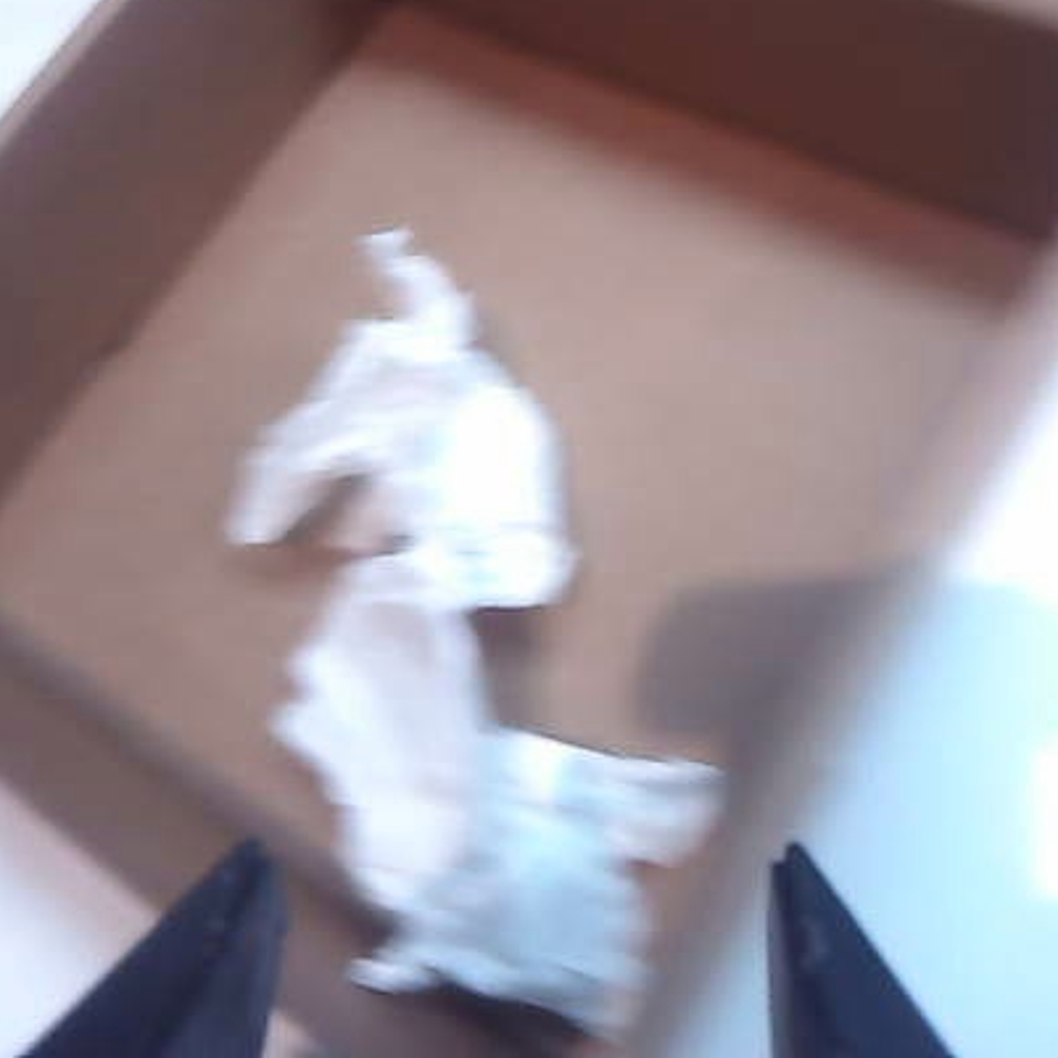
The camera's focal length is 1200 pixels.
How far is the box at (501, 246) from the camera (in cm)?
24.2
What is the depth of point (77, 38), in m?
0.25
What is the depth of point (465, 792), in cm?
20.2
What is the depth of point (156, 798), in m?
0.23
